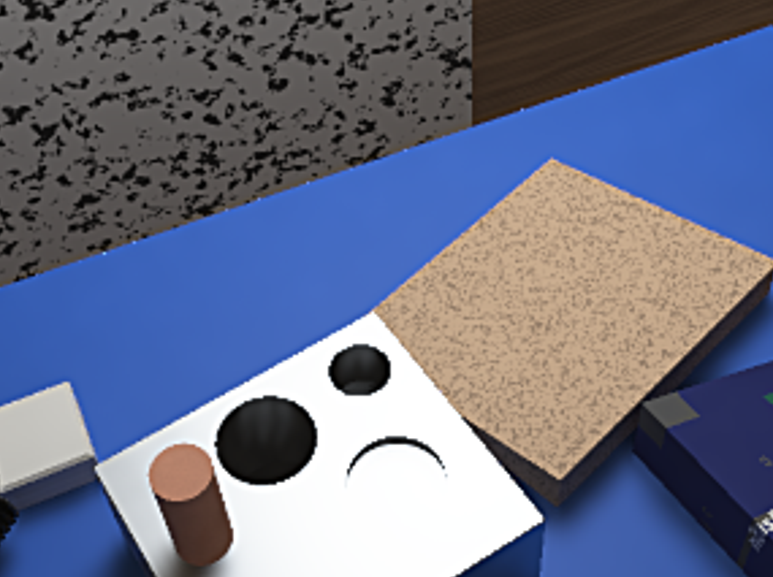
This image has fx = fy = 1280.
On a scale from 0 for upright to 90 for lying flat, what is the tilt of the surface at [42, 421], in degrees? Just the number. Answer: 90
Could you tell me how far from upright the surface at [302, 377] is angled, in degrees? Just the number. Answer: 90
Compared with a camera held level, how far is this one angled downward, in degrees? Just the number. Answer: 52
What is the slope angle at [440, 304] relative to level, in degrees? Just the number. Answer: 10
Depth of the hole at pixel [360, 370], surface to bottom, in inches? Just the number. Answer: 1
